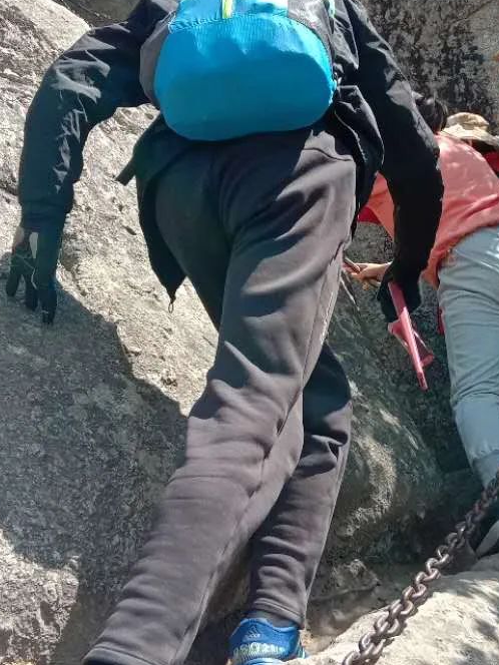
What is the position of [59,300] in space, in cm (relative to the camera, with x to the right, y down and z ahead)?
(-58, -10, 387)

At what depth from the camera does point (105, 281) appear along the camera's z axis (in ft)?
13.4

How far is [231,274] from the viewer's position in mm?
3136

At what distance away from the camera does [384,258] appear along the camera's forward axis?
5570 mm

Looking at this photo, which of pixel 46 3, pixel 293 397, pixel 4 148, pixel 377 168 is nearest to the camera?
pixel 293 397

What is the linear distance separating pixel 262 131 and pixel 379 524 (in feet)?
4.74

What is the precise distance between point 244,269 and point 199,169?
342 millimetres

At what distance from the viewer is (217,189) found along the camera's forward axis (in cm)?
326

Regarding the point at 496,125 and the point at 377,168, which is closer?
the point at 377,168

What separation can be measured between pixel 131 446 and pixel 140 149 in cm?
82

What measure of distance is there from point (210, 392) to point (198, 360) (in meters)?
1.14

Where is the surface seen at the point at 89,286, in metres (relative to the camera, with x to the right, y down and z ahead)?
(-0.51, -0.15, 4.02)

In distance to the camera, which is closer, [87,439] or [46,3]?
[87,439]

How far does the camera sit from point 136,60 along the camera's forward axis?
3.63 meters

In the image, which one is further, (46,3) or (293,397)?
(46,3)

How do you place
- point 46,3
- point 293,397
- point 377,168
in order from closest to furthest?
1. point 293,397
2. point 377,168
3. point 46,3

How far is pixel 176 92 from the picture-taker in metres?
3.18

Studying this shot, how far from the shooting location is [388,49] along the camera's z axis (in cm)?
362

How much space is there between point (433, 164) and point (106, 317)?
44.1 inches

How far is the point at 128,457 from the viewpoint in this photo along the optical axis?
3.49m

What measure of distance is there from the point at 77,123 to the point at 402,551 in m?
1.75

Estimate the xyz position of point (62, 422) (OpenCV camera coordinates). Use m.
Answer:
(-0.50, 0.24, 3.44)

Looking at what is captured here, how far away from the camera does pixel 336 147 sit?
338cm
